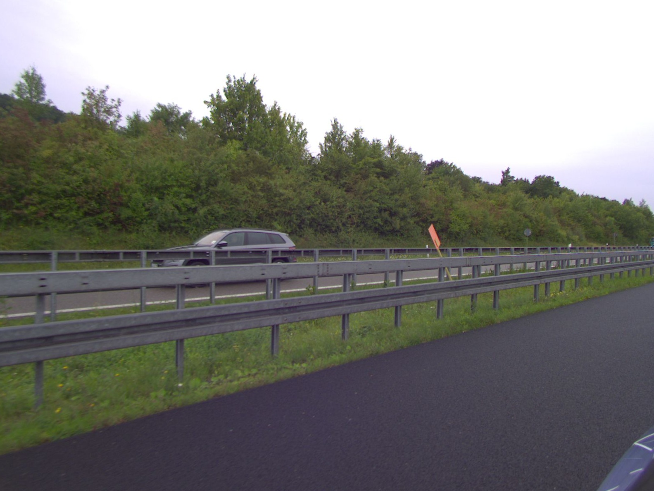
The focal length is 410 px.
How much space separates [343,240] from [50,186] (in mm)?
17609

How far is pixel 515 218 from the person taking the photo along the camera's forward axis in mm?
48629

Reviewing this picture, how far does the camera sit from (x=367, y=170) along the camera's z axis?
3344 cm

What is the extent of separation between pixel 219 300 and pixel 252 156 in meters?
20.3

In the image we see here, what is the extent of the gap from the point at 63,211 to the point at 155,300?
43.6ft

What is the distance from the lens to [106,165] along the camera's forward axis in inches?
755

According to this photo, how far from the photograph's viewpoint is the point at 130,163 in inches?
826

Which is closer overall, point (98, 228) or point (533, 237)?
point (98, 228)

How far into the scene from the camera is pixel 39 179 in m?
17.6

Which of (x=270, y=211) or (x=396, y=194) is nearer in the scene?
(x=270, y=211)

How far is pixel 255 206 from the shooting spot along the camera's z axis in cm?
2528

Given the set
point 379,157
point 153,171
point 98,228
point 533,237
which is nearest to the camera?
point 98,228

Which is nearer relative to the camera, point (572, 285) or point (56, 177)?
point (572, 285)

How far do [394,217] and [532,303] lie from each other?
23703 mm

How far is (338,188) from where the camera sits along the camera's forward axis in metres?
29.5

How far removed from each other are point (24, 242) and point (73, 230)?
6.89ft

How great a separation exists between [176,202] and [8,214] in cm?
722

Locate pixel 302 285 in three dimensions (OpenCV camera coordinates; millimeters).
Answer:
(-726, 1118, 12023)

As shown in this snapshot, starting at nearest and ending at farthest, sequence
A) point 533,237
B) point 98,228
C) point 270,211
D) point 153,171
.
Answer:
point 98,228 < point 153,171 < point 270,211 < point 533,237

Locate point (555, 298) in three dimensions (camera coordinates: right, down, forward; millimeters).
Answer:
(5929, 1320, 10829)

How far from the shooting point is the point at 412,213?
114 feet

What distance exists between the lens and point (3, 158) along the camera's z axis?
17.7 m

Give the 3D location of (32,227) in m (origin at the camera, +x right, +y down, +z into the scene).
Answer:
(-12.37, -0.71, 16.93)
